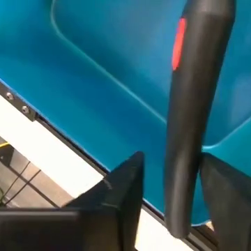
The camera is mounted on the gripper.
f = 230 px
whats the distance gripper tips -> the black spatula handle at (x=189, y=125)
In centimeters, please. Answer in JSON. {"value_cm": 2.7}
